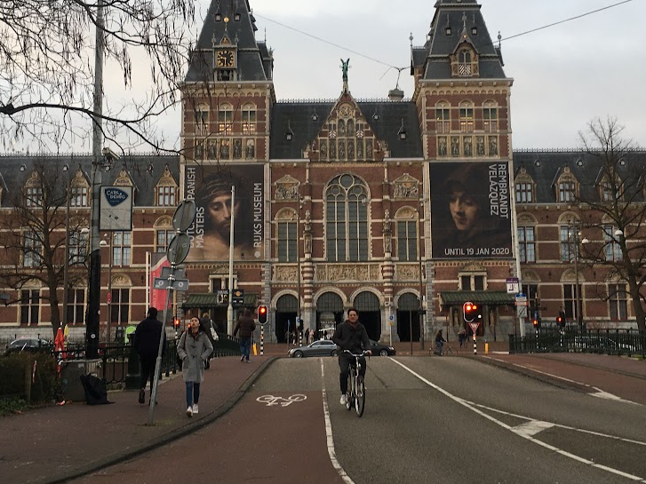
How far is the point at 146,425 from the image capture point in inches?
468

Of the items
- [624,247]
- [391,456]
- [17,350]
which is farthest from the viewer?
[624,247]

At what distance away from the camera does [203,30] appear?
194ft

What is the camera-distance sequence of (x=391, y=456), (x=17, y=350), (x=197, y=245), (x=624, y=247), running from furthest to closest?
(x=197, y=245), (x=624, y=247), (x=17, y=350), (x=391, y=456)

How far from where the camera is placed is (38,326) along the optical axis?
5808 cm

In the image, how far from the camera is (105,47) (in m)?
10.1

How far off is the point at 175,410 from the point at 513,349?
28470 mm

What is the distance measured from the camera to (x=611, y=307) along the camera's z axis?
5735cm

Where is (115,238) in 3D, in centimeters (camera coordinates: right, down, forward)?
(-1645, -31, 5964)

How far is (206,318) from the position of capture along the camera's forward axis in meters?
22.2

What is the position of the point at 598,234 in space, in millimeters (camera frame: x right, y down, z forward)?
(21425, -644, 58066)

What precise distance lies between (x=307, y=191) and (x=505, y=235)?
14417mm

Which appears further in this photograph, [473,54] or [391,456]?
[473,54]

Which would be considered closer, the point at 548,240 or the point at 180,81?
the point at 180,81

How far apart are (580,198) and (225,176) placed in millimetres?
35765

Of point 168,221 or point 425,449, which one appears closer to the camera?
point 425,449

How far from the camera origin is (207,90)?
397 inches

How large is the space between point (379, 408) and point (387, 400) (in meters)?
1.31

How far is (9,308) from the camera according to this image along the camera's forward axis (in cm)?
5882

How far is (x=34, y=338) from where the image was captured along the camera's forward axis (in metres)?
53.3

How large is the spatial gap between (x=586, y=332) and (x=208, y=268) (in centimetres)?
2662

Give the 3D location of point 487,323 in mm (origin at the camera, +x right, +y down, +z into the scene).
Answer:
(11463, 5670, 52388)

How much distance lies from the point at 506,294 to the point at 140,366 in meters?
38.8
